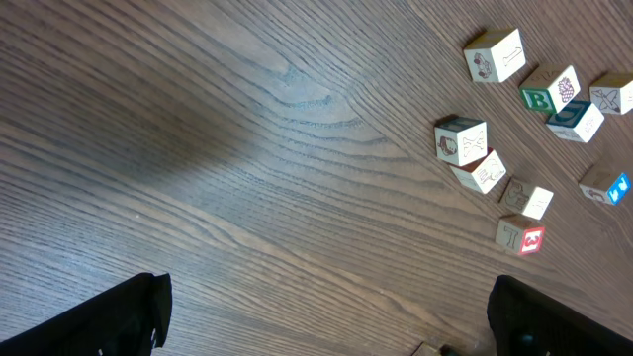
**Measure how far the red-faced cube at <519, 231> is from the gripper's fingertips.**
31.5 cm

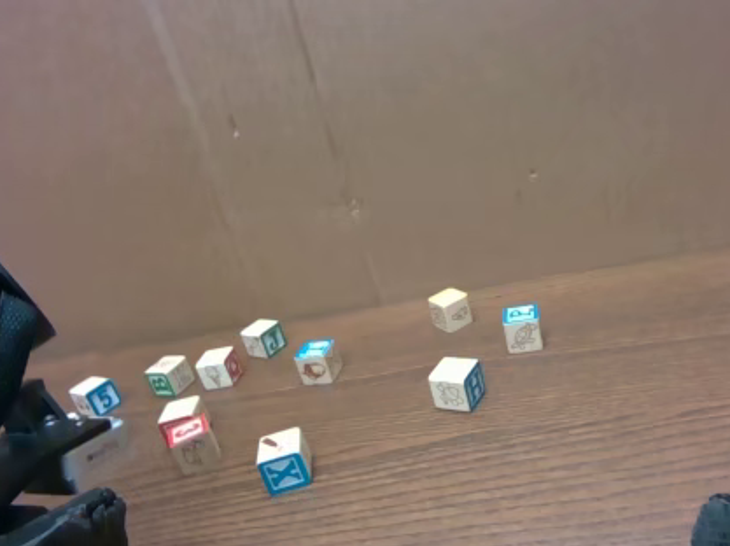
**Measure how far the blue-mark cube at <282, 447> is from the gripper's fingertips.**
32.4 cm

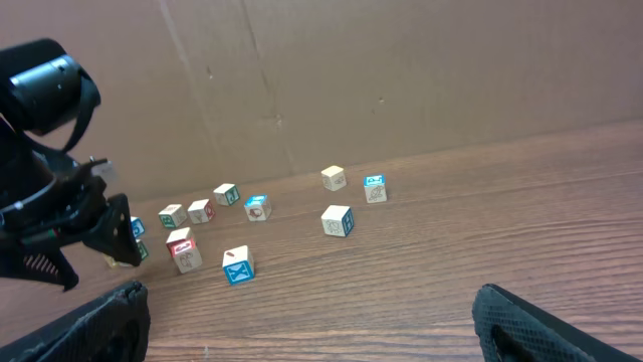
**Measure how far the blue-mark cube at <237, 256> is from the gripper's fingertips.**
32.4 cm

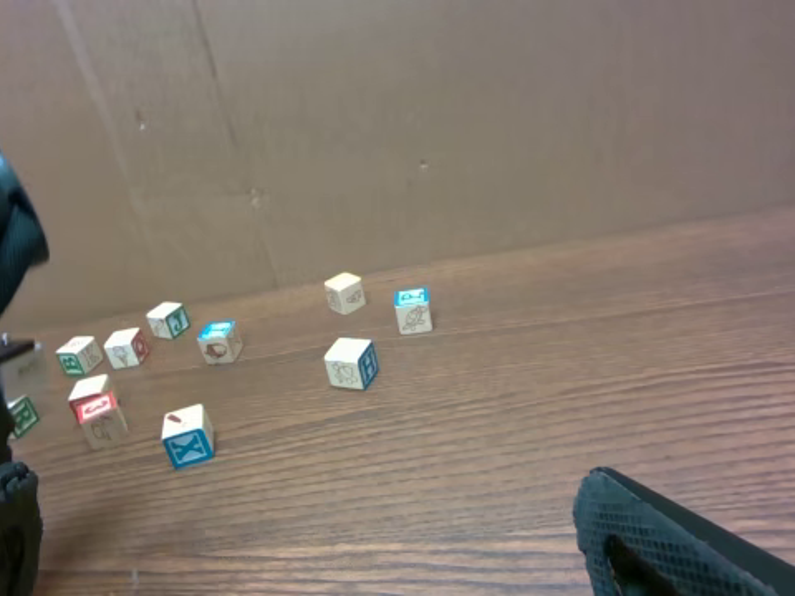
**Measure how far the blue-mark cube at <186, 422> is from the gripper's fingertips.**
32.3 cm

